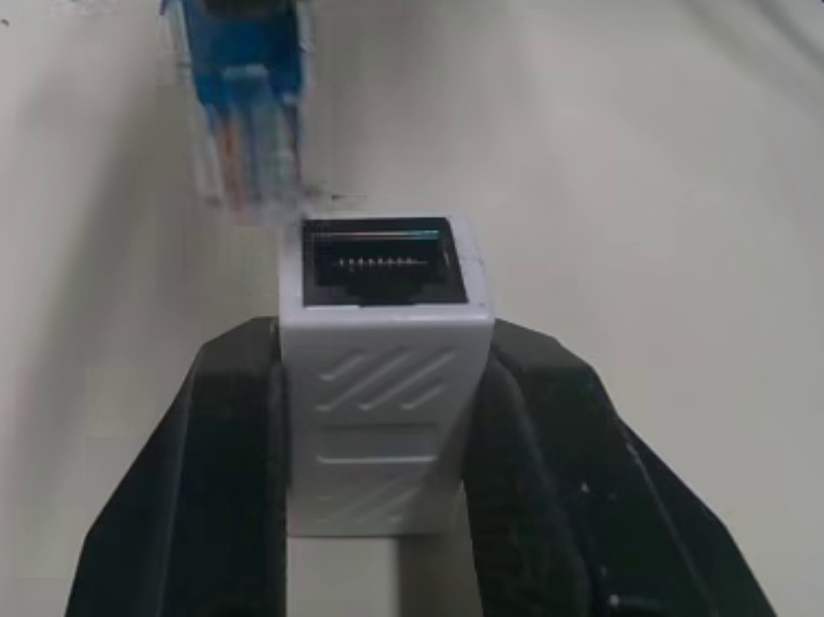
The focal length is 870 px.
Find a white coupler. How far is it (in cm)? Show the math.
Position in the image: (383, 315)
Edges: (286, 375), (480, 375)
Size in the image = 480 - 286 = 194 px
Actual size ≈ 1.8 cm
Distance from the camera = focal length · actual size / size in the image = 870 · 1.8 / 194 = 8.1 cm
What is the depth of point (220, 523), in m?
0.063
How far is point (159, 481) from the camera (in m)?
0.068
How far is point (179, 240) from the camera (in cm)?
14.7
